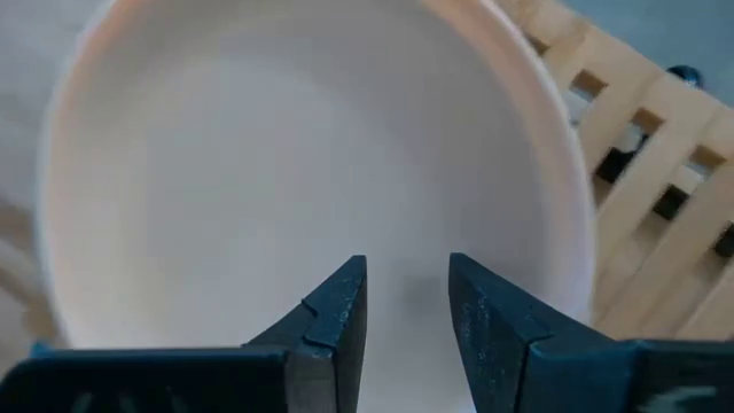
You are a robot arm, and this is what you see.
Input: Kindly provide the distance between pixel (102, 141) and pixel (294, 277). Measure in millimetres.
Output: about 87 mm
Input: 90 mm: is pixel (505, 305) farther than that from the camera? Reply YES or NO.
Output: NO
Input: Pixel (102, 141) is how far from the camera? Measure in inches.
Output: about 5.4 in
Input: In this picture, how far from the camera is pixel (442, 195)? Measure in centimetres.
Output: about 12.8 cm
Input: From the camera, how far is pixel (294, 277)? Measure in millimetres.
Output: about 141 mm
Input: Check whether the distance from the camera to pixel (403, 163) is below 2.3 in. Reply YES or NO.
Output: NO
